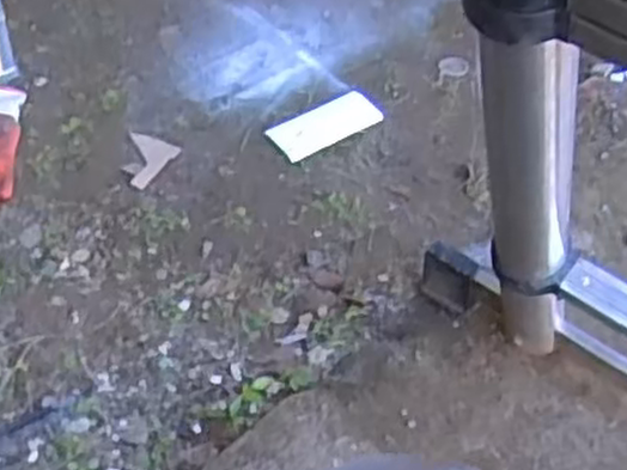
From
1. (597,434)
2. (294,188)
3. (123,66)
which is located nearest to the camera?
(597,434)

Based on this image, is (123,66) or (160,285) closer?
(160,285)

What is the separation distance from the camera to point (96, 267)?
1.121 meters

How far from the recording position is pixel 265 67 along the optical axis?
4.466ft

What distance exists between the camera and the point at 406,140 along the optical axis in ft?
4.165

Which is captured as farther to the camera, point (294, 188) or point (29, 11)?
point (29, 11)

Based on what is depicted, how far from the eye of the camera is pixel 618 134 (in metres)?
1.265

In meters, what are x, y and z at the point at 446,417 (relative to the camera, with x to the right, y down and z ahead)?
(0.143, 0.196, 0.958)

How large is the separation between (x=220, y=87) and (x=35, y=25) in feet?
1.053

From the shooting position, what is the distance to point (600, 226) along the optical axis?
3.759 feet

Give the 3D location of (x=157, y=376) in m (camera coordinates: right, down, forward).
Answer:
(-0.176, 0.159, 1.018)

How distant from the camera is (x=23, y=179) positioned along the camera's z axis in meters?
1.206

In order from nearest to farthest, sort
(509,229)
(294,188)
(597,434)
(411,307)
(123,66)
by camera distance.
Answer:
(509,229) → (597,434) → (411,307) → (294,188) → (123,66)

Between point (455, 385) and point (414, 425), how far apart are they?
0.226ft

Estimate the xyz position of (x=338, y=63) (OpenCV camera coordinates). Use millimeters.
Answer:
(37, -261, 1368)

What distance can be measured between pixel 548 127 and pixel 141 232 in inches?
25.71

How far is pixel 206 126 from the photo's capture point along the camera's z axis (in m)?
1.280

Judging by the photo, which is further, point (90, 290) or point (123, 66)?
point (123, 66)

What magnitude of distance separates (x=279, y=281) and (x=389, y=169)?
24.3cm

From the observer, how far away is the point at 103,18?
4.680 feet

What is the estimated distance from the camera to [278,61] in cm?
136.7

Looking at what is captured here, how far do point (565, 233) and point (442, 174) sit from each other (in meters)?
0.412

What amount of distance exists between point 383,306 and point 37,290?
1.371 feet
